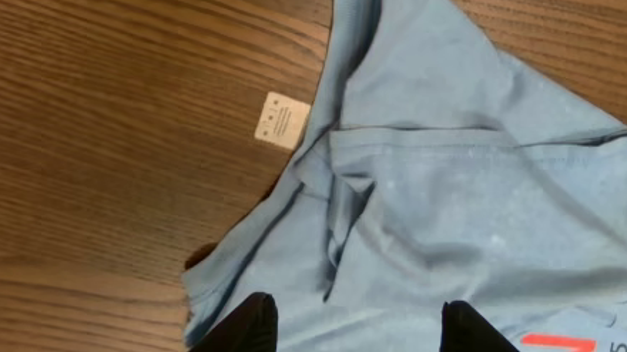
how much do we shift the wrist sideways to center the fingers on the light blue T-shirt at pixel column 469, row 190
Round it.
right: 6 cm

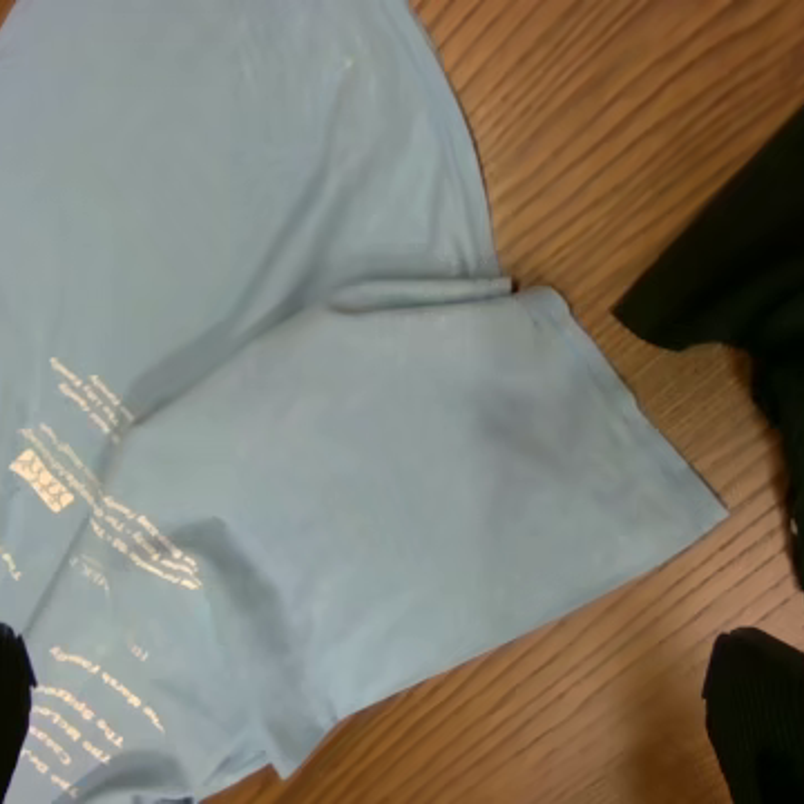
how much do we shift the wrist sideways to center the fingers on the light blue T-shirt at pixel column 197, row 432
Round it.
left: 9 cm

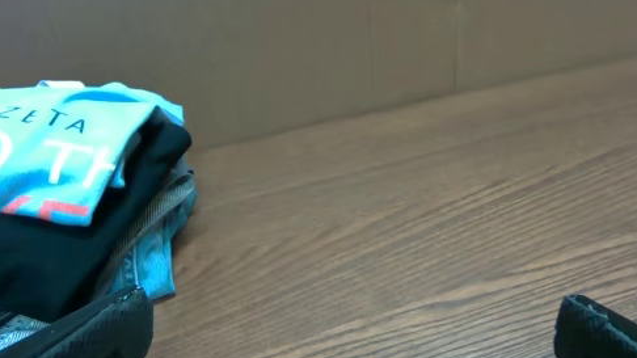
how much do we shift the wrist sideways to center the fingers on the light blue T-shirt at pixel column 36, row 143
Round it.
left: 22 cm

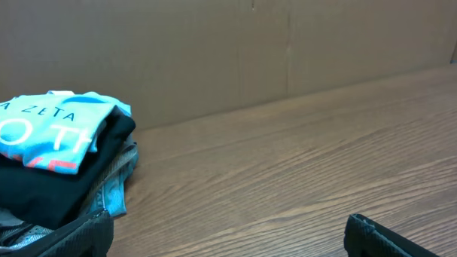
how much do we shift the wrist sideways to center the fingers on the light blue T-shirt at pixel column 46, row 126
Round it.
left: 22 cm

